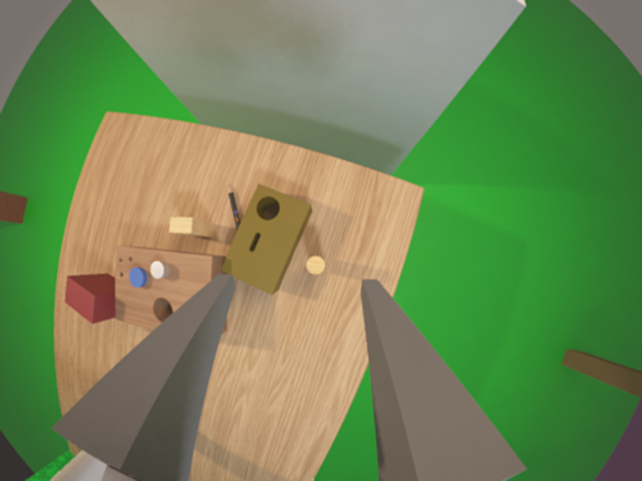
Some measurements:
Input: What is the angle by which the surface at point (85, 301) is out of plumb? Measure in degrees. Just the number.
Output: 90
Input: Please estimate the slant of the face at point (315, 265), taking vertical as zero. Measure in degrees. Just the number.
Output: 90
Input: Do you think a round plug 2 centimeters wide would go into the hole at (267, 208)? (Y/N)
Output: Y.
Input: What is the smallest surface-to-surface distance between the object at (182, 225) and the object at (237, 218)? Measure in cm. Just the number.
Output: 4
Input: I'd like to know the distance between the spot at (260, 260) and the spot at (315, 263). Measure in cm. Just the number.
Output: 9
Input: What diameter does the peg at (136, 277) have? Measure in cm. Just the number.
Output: 3
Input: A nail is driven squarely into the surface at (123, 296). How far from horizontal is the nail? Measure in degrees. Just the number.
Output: 90
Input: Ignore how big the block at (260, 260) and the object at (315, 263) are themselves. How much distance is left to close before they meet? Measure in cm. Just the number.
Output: 3
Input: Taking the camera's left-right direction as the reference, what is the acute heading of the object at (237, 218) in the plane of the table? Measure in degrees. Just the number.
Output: 74
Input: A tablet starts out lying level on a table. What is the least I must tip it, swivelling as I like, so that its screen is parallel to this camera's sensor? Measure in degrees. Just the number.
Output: 3
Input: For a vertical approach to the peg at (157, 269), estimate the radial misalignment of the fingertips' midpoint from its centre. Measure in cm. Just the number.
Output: 24
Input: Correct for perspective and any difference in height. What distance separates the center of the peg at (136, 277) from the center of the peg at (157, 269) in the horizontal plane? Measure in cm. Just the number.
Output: 5
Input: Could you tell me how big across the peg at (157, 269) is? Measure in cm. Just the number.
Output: 3
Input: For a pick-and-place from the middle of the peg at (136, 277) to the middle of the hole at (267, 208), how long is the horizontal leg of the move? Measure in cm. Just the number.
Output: 25
